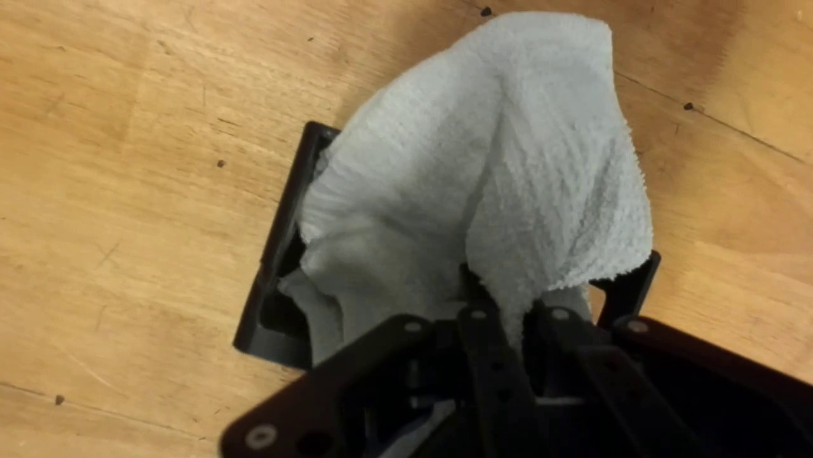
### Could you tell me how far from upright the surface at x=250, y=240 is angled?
90°.

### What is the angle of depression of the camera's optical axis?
79°.

